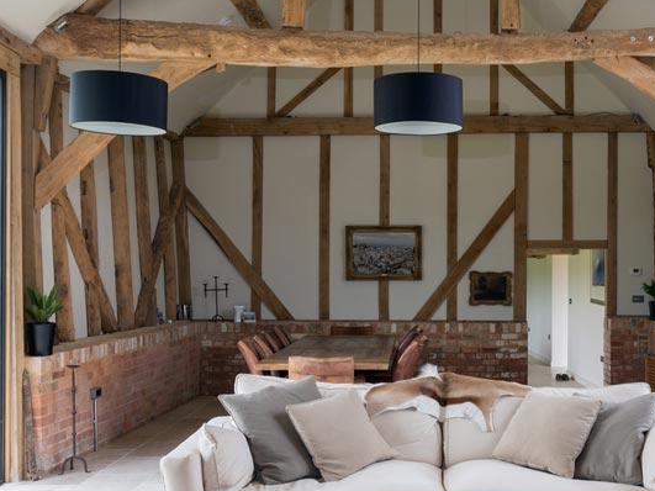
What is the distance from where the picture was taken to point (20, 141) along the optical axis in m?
6.59

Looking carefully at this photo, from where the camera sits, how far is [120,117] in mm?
4792

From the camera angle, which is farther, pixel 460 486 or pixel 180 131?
pixel 180 131

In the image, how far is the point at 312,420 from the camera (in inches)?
170

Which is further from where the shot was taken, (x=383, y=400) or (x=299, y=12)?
(x=299, y=12)

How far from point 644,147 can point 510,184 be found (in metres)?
1.71

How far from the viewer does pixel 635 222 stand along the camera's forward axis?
1041 centimetres

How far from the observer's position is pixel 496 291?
10599mm

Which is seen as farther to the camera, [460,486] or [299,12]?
[299,12]

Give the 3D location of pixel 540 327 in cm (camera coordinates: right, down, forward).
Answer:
(393, 150, 1564)

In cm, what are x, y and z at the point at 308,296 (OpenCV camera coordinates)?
(-18, 63, 1094)

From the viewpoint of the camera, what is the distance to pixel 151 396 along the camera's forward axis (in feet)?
29.6

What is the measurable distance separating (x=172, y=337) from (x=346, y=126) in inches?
126

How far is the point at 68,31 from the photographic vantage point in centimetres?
666

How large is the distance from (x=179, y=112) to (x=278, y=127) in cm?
118

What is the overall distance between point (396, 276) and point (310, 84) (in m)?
2.55

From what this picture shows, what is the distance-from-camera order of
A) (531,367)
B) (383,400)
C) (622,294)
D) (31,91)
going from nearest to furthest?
(383,400) → (31,91) → (622,294) → (531,367)

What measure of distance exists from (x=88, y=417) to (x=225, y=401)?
3.17 meters

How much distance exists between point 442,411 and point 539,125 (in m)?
6.52

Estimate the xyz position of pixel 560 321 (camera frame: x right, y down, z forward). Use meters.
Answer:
(3.83, 1.24, 13.93)

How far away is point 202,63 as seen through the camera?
680cm

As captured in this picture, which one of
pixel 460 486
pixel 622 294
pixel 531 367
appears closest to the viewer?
pixel 460 486

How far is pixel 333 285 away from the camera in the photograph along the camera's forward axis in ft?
35.8
